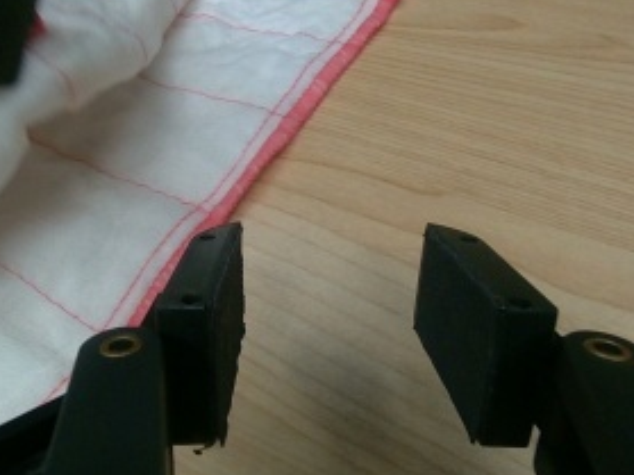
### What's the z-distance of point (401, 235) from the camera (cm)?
Looks like 14.7cm.

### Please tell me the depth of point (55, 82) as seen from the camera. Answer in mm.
The depth is 140mm.

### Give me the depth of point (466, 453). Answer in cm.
The camera is 11.3cm from point (466, 453).

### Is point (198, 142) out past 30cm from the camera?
no

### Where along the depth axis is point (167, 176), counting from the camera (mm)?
165mm or so.

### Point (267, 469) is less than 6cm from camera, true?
no

